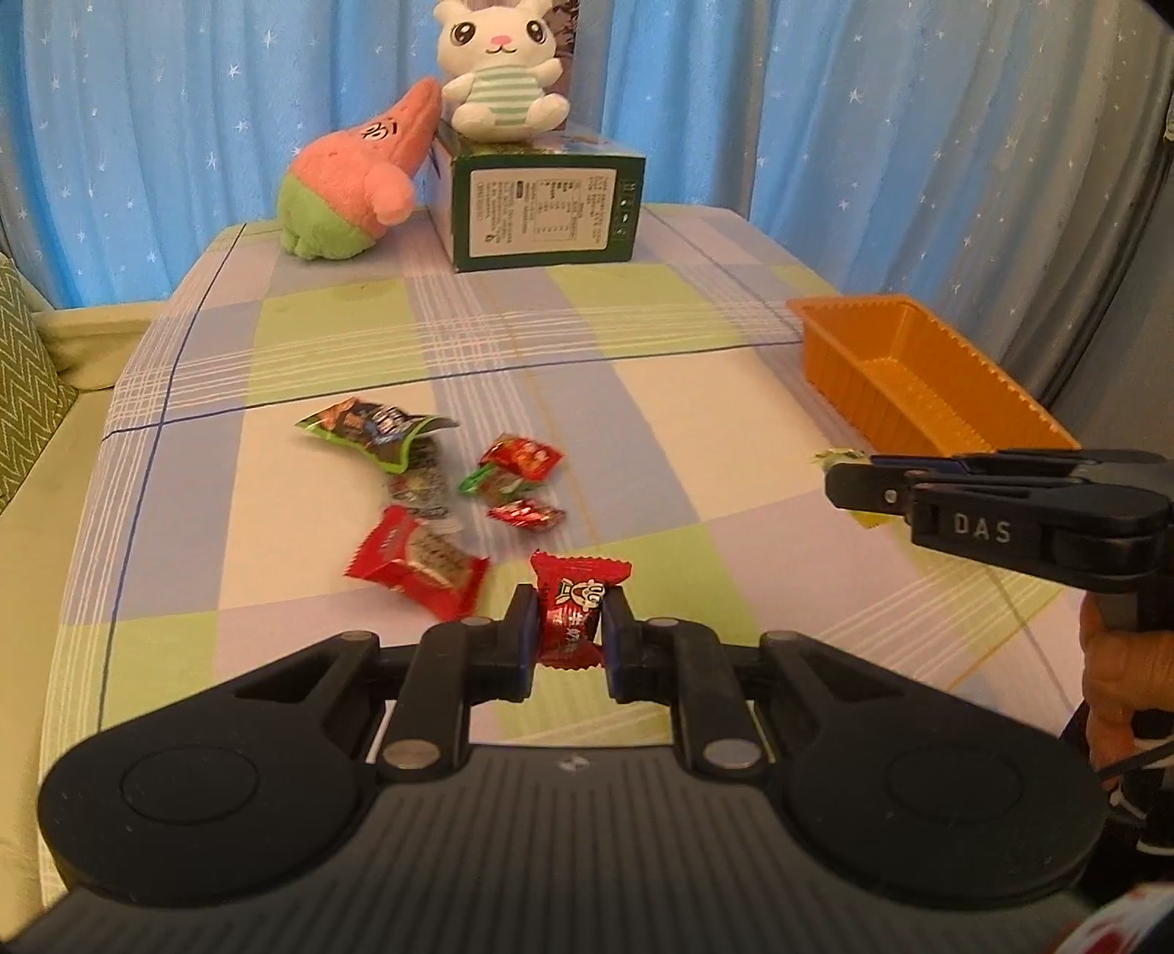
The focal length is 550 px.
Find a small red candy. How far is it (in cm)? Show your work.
Location: (527, 459)
Edges: (491, 446), (552, 468)
Size in the image = √((552 − 491)² + (468 − 446)²) = 65 px
True size ≈ 4.1 cm
Distance = focal length × true size / size in the image = 550 × 4.1 / 65 = 34.7 cm
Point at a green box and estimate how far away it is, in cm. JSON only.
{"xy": [560, 197], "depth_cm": 51.4}
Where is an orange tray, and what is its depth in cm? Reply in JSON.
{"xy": [890, 365], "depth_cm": 51.3}
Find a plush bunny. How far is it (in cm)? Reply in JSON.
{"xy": [499, 51], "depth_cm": 42.2}
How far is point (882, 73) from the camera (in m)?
0.64
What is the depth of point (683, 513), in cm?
34.4
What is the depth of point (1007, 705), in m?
0.25
